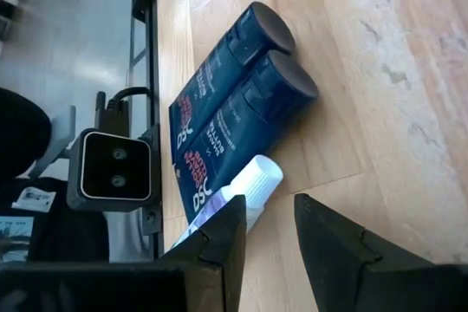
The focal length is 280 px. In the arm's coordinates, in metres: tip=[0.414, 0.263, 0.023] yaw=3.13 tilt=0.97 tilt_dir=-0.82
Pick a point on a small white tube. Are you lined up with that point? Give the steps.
Small white tube: at (257, 181)
Going straight down, the gripper lands at: (296, 208)
Offset right in the picture: about -0.005 m
Offset up in the picture: about 0.010 m
Picture right, in the arm's axes = (cos(yaw), sin(yaw)) = (cos(3.13), sin(3.13)) = (-1.000, 0.012)
Picture up, in the arm's axes = (-sin(yaw), cos(yaw)) = (-0.012, -1.000)
Move = offset right * picture right + offset up * picture up = -0.005 * (-1.000, 0.012) + 0.010 * (-0.012, -1.000) = (0.005, -0.010) m
Target = tip + move = (0.414, 0.263) + (0.005, -0.010) = (0.419, 0.253) m
Length of the move = sqrt(0.005^2 + (-0.010)^2) = 0.011 m
Lined up (within 0.02 m)? 0.011 < 0.02, so yes
